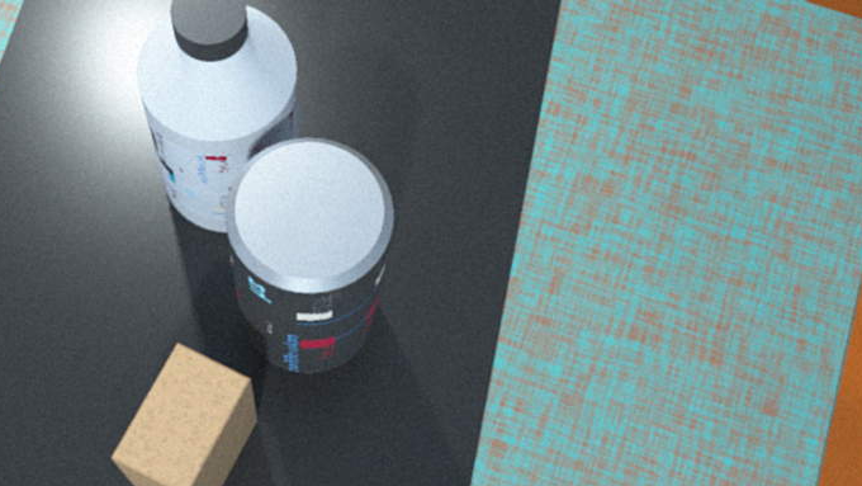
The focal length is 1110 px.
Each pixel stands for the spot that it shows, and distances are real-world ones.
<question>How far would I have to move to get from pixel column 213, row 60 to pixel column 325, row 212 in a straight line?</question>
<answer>roughly 7.7 cm</answer>
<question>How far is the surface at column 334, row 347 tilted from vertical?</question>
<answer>roughly 0 deg</answer>
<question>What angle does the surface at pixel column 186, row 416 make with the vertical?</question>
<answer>roughly 90 deg</answer>
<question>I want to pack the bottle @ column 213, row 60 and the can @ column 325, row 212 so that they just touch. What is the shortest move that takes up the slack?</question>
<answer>roughly 1.8 cm</answer>
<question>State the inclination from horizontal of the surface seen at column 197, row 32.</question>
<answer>roughly 0 deg</answer>
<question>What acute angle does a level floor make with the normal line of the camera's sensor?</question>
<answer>roughly 67 deg</answer>
